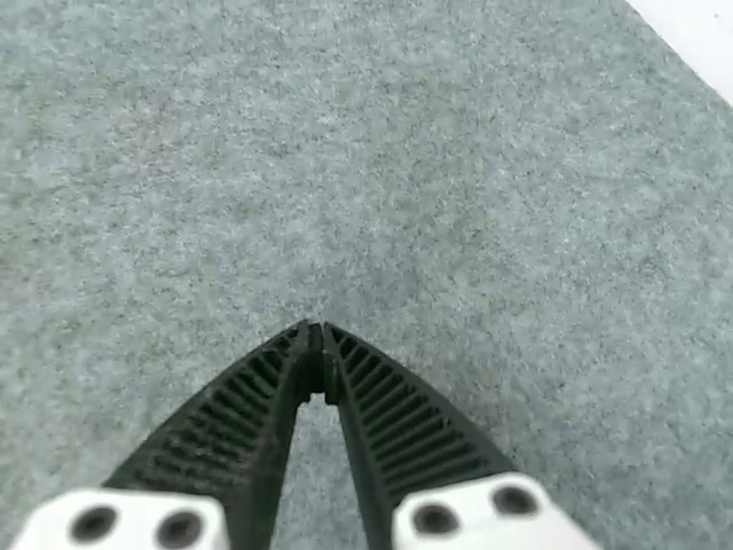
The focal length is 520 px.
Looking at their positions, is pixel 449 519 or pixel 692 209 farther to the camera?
pixel 692 209

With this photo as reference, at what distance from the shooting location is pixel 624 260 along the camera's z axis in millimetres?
213

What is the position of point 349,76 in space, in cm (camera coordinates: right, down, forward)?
(-0.4, -8.4, 22.8)

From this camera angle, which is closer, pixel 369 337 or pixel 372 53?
pixel 369 337

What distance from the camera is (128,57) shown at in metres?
0.21

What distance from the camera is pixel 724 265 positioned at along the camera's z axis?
219 millimetres

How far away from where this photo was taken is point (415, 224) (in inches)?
8.09

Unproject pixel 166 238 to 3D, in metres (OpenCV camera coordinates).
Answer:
(-0.070, -0.010, 0.189)

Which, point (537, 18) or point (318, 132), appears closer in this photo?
point (318, 132)

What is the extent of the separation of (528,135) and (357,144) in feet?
0.25

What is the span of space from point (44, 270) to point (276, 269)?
0.08 meters

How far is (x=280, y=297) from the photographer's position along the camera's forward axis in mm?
187

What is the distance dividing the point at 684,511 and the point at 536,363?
7.0 centimetres

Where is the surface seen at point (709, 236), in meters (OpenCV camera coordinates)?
(0.149, -0.013, 0.223)

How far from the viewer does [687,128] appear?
0.24m

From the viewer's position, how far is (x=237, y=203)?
0.20 meters

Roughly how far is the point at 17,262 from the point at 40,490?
0.07m

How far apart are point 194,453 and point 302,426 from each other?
0.09m

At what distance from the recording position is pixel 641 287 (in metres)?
0.21

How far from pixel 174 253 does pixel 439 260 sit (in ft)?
0.32

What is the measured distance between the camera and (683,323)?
206 mm

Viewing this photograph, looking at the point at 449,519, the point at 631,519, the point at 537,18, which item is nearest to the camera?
the point at 449,519

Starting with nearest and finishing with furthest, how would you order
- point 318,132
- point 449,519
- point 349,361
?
point 449,519
point 349,361
point 318,132
